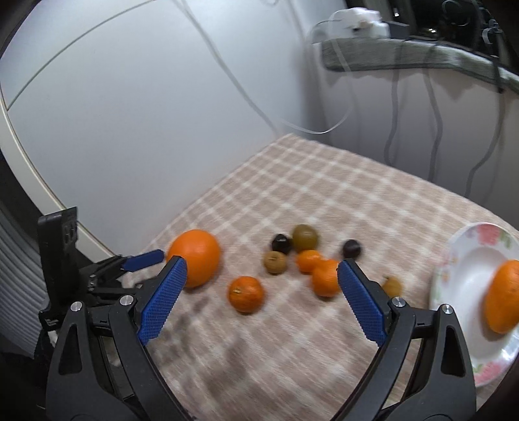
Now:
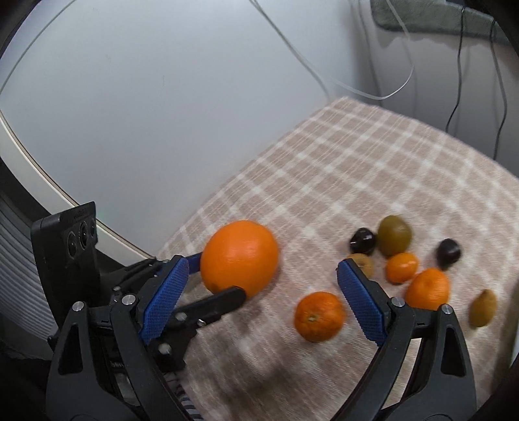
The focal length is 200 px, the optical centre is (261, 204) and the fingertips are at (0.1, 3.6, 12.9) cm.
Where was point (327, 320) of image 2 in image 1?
[248, 293]
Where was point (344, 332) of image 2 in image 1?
[266, 307]
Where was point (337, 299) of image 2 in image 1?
[257, 280]
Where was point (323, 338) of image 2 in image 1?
[251, 312]
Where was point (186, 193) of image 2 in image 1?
[157, 213]
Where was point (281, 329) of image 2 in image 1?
[222, 307]
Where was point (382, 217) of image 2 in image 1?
[295, 226]
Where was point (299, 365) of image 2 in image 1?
[235, 333]
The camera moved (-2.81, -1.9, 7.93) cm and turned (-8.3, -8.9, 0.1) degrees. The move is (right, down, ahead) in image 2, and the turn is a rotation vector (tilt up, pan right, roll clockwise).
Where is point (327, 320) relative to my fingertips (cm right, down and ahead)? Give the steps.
Match in image 1: (248, 293)
Lens distortion: too large to triangulate
Depth by eye ≈ 11.2 cm
Right of the camera ≈ 4.4 cm
Down from the camera ≈ 7.8 cm
From the fingertips = (right, down, depth) - fingertips = (4.4, 7.8, 11.2) - (0.1, 3.6, 12.9) = (4.3, 4.2, -1.7) cm
If I closed now, would that point be between the fingertips? no
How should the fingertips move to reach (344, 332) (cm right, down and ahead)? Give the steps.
Match in image 1: (266, 307)
Lens distortion: too large to triangulate
Depth by eye ≈ 12.2 cm
Right of the camera ≈ 6.5 cm
Down from the camera ≈ 10.0 cm
From the fingertips = (right, down, depth) - fingertips = (6.5, 10.0, 12.2) - (0.1, 3.6, 12.9) = (6.4, 6.4, -0.7) cm
If I closed now, would that point be between the fingertips? no
